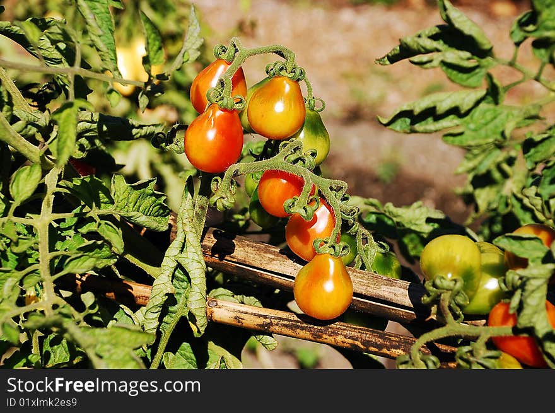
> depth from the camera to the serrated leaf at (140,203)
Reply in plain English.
The image puts the serrated leaf at (140,203) at a depth of 480 mm.
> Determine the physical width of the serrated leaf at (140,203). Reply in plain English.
A gripper closing on the serrated leaf at (140,203) needs an opening of about 28 mm.
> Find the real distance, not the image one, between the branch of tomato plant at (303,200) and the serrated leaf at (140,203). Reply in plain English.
As the crow flies, the branch of tomato plant at (303,200) to the serrated leaf at (140,203) is 101 mm.
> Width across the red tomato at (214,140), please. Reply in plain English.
From the image, the width of the red tomato at (214,140) is estimated at 32 mm.
